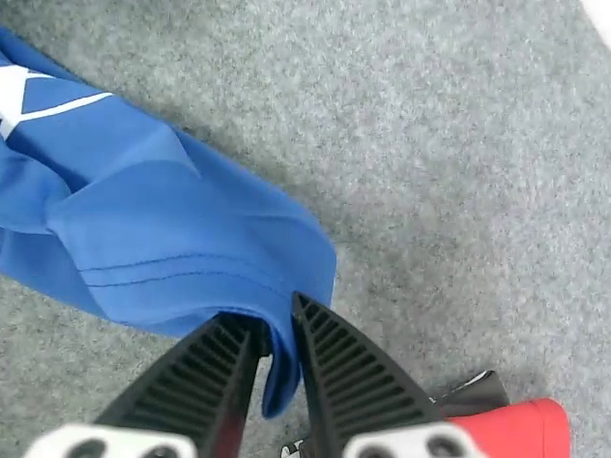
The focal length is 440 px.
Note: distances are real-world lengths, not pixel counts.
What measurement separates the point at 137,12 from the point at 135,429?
236 millimetres

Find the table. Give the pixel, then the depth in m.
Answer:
(431, 141), 0.309 m

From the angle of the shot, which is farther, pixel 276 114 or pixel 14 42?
pixel 276 114

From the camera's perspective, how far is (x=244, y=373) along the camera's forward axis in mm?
106

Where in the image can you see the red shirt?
(509, 432)

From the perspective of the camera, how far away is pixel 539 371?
0.36 meters

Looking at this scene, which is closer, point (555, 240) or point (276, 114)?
point (276, 114)

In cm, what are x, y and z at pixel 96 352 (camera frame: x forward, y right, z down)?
(25.2, -12.0, 7.1)

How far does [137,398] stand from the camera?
8.5cm

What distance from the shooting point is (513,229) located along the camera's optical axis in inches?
13.34

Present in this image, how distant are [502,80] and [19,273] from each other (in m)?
0.33

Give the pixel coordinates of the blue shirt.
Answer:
(160,239)

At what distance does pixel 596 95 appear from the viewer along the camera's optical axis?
350 mm

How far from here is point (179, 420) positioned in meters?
0.08

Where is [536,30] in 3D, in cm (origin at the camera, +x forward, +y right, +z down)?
(32.7, 17.1, -14.8)

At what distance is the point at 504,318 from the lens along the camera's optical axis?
34.4 cm

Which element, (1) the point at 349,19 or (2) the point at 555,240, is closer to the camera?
(1) the point at 349,19

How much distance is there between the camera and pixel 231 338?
11.1 cm

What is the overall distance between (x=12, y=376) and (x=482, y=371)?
0.32m

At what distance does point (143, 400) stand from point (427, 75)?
0.28 meters
